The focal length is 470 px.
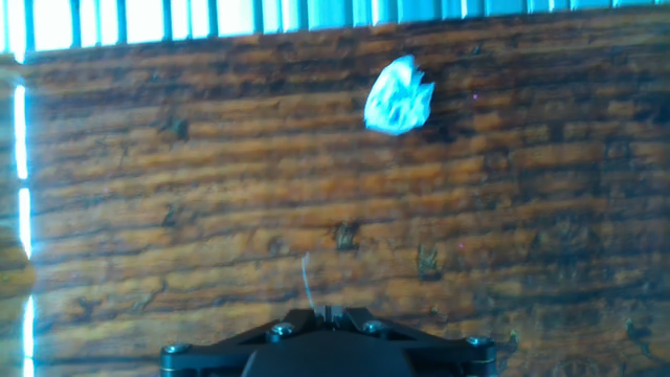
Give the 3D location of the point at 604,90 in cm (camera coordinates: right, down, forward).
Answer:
(23.9, -8.4, 42.7)

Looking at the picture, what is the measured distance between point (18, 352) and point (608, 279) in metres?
0.53

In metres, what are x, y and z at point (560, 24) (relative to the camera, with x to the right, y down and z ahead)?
(0.199, -0.143, 0.426)

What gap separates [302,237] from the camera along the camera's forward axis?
16.50 inches

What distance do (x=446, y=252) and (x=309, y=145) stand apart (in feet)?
0.51

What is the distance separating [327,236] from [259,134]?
4.27 inches

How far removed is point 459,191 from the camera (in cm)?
42.3

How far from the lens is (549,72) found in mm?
425

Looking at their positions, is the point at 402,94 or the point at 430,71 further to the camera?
the point at 430,71

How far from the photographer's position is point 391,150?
42.2 centimetres

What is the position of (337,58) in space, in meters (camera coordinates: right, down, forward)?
(0.000, -0.112, 0.421)

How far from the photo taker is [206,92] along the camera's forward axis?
41.7 centimetres

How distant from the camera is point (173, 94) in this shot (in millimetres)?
416

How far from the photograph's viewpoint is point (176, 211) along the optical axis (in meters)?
0.42

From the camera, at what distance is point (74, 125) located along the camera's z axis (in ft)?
1.36

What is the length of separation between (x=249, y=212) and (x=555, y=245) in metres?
0.27

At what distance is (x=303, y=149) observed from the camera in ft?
1.38

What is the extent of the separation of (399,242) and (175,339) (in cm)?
21.4

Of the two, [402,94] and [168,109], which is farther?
[168,109]

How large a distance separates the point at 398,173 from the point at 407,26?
13.1 cm

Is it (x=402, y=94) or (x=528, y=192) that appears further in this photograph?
(x=528, y=192)
